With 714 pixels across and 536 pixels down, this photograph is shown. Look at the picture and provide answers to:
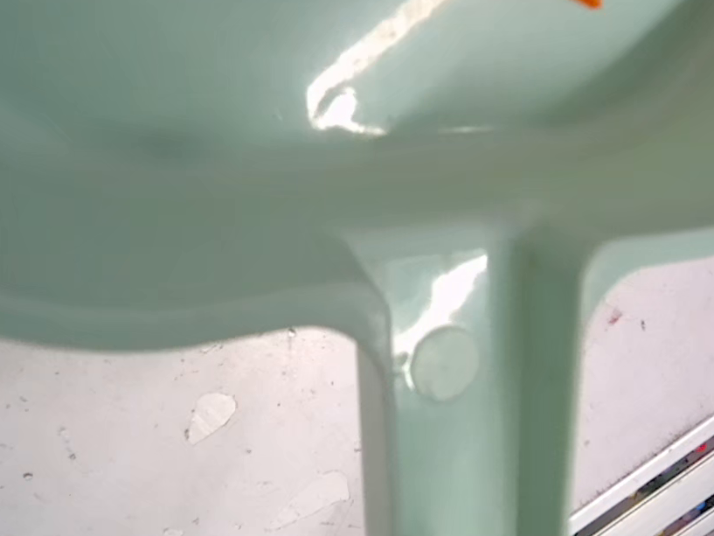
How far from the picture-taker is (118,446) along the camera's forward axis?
0.175m

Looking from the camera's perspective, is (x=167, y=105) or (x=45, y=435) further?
(x=45, y=435)

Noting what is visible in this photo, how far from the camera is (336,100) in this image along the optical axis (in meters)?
0.090

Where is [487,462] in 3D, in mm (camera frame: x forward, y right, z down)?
(80, 18, 25)

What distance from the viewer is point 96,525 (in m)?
0.185

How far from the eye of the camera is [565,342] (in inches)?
2.81

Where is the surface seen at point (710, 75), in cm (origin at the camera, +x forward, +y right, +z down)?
(9.3, 5.8, -2.9)

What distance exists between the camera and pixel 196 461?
18.1 centimetres

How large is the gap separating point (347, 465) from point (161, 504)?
0.058 metres

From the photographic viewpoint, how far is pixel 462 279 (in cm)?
7.3

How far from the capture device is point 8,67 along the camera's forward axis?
79 mm

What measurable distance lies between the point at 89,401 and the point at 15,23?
11.3 cm

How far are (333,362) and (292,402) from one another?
0.017 metres

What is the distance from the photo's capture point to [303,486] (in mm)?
192

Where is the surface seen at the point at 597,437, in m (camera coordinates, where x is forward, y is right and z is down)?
(0.206, 0.086, 0.056)

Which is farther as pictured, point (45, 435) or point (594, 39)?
point (45, 435)

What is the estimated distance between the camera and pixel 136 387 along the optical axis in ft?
0.551

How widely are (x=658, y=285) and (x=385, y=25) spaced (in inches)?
5.43

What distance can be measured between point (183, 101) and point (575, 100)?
0.062 metres

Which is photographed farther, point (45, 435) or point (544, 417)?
point (45, 435)
